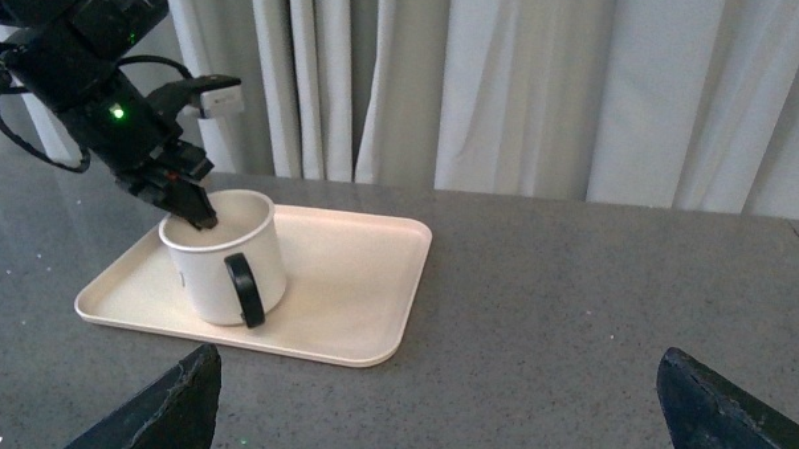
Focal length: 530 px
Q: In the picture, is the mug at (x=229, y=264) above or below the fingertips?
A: above
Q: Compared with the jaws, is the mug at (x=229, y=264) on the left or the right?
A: left
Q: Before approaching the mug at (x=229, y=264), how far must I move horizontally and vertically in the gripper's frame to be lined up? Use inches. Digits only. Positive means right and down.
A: -5.5, 5.9
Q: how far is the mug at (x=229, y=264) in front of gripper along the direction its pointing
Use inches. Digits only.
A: 10.7
